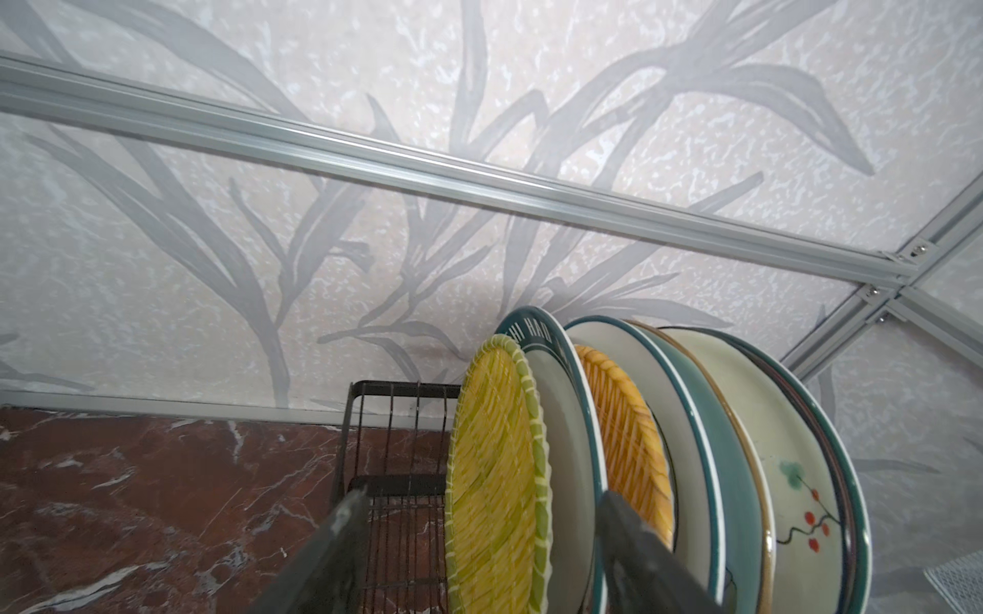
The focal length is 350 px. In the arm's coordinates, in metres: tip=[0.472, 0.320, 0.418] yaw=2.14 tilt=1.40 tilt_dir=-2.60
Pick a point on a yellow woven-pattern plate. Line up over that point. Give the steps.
Yellow woven-pattern plate: pixel (496, 495)
Spot straight below the gripper: below the image
Gap right in the image ≈ 0.028 m
Gap up in the image ≈ 0.062 m
Image right, in the arm's axes = (cos(yaw), sin(yaw)) = (cos(2.14), sin(2.14)) = (-0.539, 0.842)
Image up, in the arm's axes = (-sin(yaw), cos(yaw)) = (-0.842, -0.539)
Move = gap right × image right + gap up × image up = 0.028 × (-0.539, 0.842) + 0.062 × (-0.842, -0.539) = (-0.067, -0.010) m
Target = tip + move = (0.472, 0.320) + (-0.067, -0.010) = (0.405, 0.310) m
Length of the move = √((-0.067)² + (-0.010)²) = 0.068 m
Lined up to begin with (within 0.02 m)? 0.068 ≥ 0.02, so no
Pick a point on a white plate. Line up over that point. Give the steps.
White plate: pixel (609, 335)
Spot straight below the gripper: below the image
Gap right in the image ≈ 0.088 m
Gap up in the image ≈ 0.123 m
Image right, in the arm's axes = (cos(yaw), sin(yaw)) = (cos(2.14), sin(2.14)) = (-0.539, 0.842)
Image up, in the arm's axes = (-sin(yaw), cos(yaw)) = (-0.842, -0.539)
Move = gap right × image right + gap up × image up = 0.088 × (-0.539, 0.842) + 0.123 × (-0.842, -0.539) = (-0.151, 0.008) m
Target = tip + move = (0.472, 0.320) + (-0.151, 0.008) = (0.321, 0.328) m
Length of the move = √((-0.151)² + 0.008²) = 0.151 m
Lined up to begin with (within 0.02 m)? 0.151 ≥ 0.02, so no
